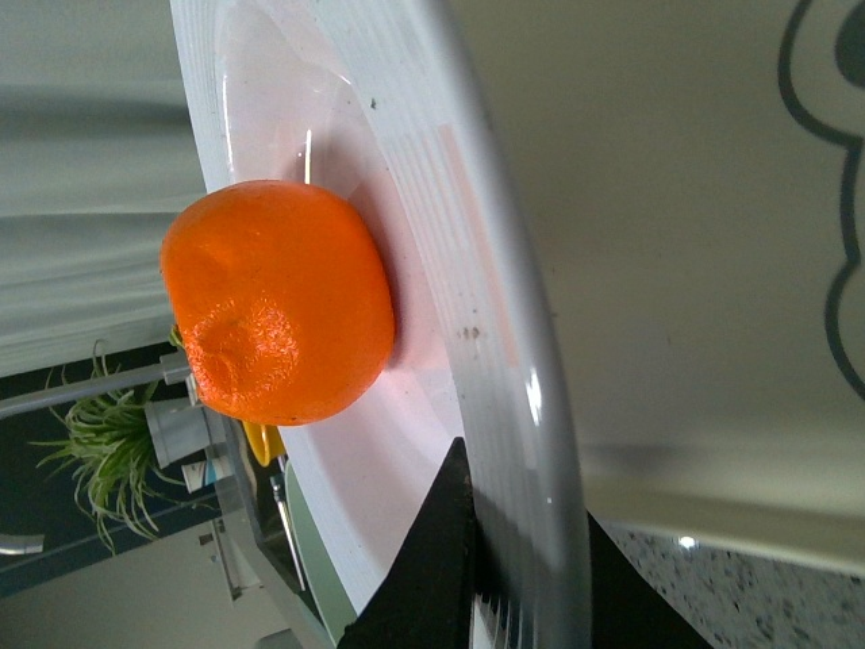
1. how wide would u say the orange near (275,277) is
Report lengths in millimeters.
53
2. Depth to the orange near (275,277), please. Report lengths in millimeters.
128
